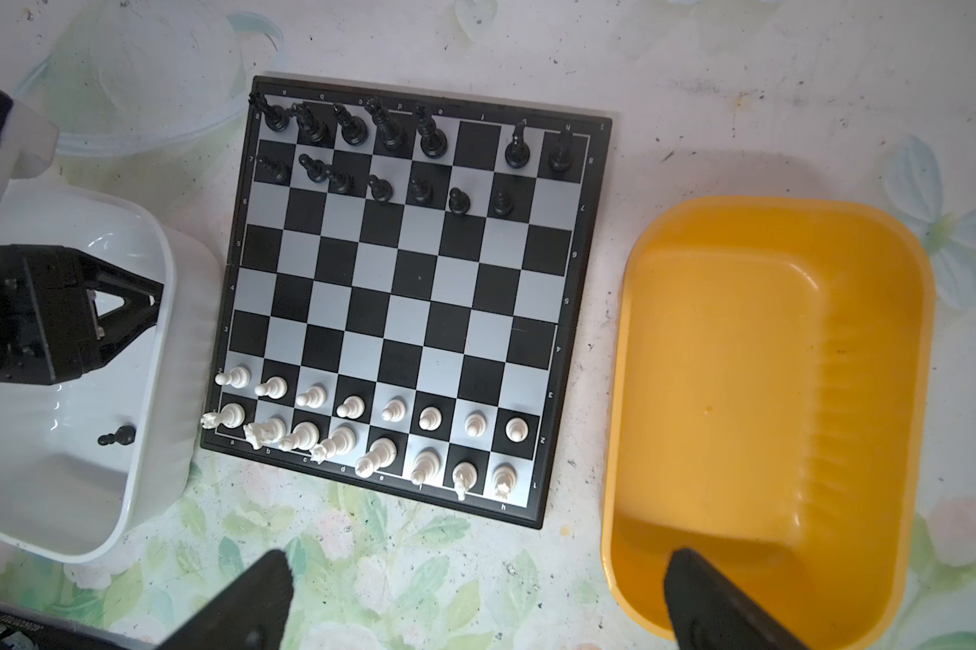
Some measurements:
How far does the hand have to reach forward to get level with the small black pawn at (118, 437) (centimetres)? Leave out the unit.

20.3

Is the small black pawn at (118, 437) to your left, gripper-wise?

yes

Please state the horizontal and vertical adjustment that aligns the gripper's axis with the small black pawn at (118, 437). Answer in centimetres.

left by 30.2 / down by 12.0

